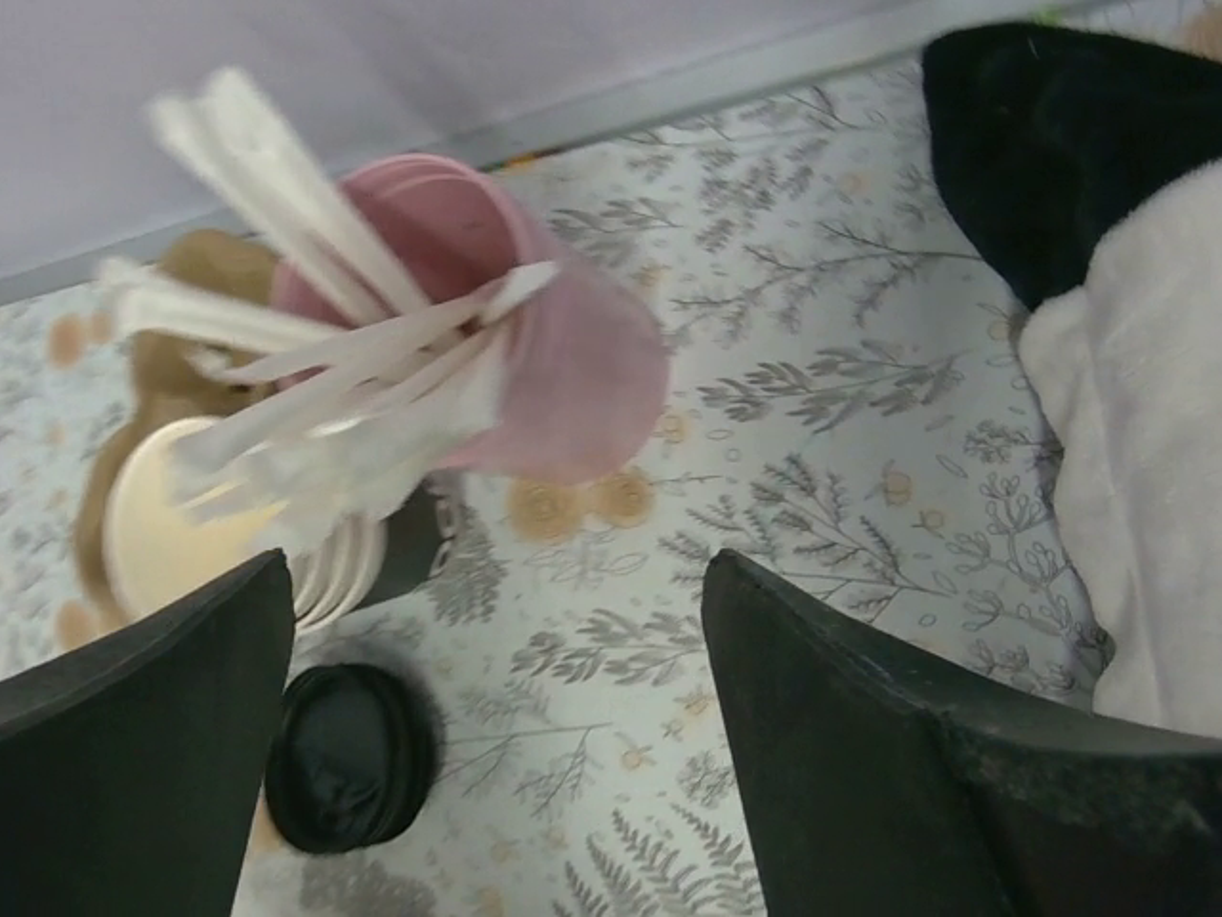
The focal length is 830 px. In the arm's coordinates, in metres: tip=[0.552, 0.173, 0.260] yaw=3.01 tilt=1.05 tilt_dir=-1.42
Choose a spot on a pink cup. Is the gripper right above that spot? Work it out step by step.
Pink cup: at (554, 342)
Going straight down, the gripper lands at: (747, 560)
Error right in the image: about -0.030 m
Error up in the image: about 0.070 m
Image right, in the arm's axes = (cos(yaw), sin(yaw)) = (cos(3.01), sin(3.01)) = (-0.991, 0.131)
Image up, in the arm's axes = (-sin(yaw), cos(yaw)) = (-0.131, -0.991)
Move = error right * image right + error up * image up = -0.030 * (-0.991, 0.131) + 0.070 * (-0.131, -0.991) = (0.021, -0.073) m
Goal = tip + move = (0.552, 0.173) + (0.021, -0.073) = (0.573, 0.100) m
Distance to move = sqrt(0.021^2 + (-0.073)^2) = 0.076 m
Lined up (within 0.02 m)? 0.076 >= 0.02, so no
